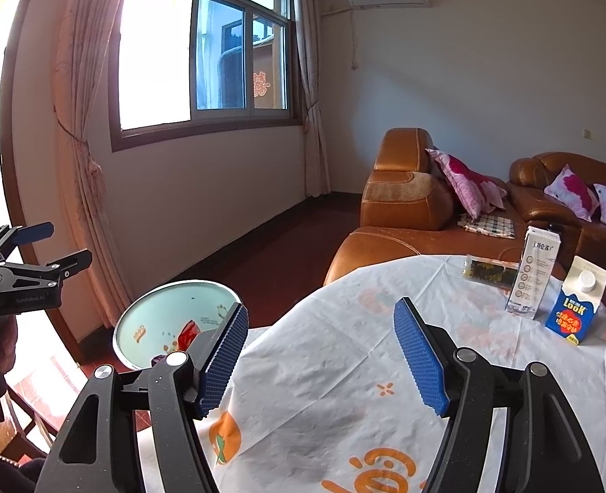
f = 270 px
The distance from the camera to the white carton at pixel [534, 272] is 276 millimetres.
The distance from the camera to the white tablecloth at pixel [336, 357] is 289 millimetres.
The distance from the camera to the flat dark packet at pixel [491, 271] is 384 millimetres.
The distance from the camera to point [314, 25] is 1980 millimetres.
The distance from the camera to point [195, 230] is 1537 millimetres.
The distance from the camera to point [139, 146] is 1081 millimetres.
